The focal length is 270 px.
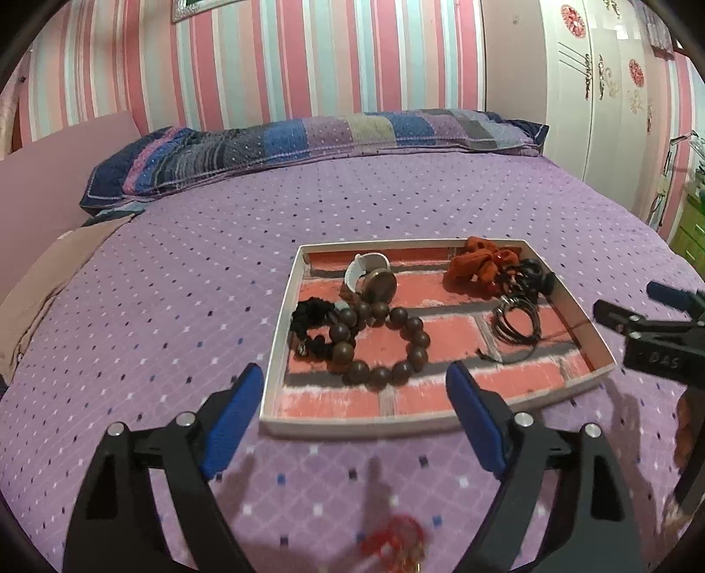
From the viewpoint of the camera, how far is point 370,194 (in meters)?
0.577

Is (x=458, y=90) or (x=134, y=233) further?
(x=458, y=90)

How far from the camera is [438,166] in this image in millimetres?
766

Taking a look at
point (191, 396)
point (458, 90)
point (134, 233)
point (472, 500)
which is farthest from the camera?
point (458, 90)

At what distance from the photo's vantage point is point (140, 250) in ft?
1.605

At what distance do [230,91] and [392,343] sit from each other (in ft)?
5.491

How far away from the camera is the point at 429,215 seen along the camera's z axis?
48.3 centimetres

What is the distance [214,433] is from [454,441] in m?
0.181

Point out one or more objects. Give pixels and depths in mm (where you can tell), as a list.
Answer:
- black braided bracelet (516,324)
- black scrunchie (309,318): 257 mm
- white strap (352,275): 330 mm
- brown bead bracelet (379,344)
- white-rimmed tray (282,335): 249 mm
- orange scrunchie (476,265): 289 mm

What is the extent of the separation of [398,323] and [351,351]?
6.5 cm

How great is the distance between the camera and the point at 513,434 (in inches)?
2.49

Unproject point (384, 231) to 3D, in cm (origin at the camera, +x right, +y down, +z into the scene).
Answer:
(5.3, -9.6, 44.2)

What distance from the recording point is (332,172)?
2.486 feet

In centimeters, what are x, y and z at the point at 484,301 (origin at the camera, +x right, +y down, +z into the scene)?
(15.8, 1.5, 30.0)

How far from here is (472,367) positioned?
0.231 metres

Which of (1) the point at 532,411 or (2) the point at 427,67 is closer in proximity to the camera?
(1) the point at 532,411

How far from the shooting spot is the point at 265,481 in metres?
0.160

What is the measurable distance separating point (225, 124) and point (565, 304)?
5.752 ft
